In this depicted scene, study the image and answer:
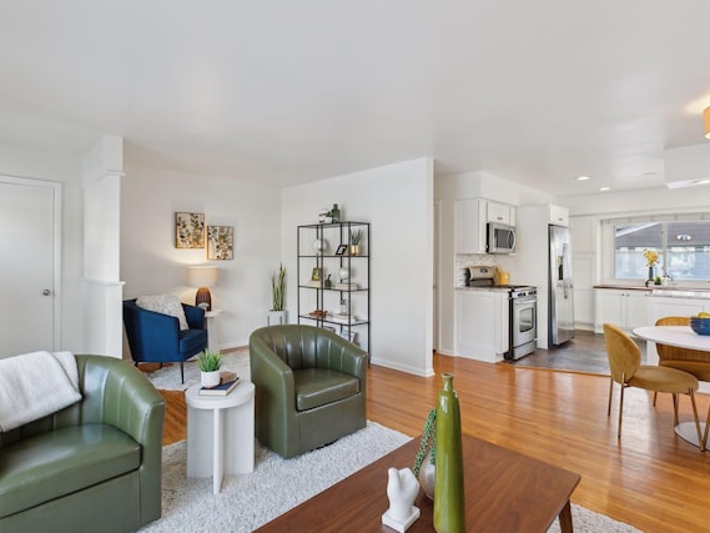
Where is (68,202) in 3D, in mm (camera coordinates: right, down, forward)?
(-3187, -706, 4255)

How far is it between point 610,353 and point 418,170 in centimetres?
255

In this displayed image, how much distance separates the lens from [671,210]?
20.3 feet

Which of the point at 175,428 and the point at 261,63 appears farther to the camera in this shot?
the point at 175,428

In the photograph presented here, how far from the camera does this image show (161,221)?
16.0 feet

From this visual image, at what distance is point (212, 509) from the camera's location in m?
1.97

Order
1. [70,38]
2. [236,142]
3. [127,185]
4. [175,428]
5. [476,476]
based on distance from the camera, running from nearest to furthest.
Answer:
[476,476], [70,38], [175,428], [236,142], [127,185]

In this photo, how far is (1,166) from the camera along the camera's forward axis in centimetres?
385

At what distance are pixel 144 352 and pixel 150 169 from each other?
2.26m

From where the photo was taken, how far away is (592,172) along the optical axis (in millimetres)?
5238

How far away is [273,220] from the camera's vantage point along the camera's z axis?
20.0 feet

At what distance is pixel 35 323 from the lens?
13.3 ft

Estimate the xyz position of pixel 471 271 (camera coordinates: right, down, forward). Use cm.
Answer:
(164, 7, 556)

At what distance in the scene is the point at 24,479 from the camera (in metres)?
1.51

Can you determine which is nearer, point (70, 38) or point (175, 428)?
point (70, 38)

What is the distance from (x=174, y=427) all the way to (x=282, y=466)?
43.5 inches

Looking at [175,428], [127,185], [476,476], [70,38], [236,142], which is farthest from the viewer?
[127,185]

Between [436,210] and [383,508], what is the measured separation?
463cm

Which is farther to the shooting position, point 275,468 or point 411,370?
point 411,370

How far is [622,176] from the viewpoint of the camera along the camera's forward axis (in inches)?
214

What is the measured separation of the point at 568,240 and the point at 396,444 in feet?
15.9

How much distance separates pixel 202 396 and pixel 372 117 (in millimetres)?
2370

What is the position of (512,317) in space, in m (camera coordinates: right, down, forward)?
(2.01, 0.66, 5.05)
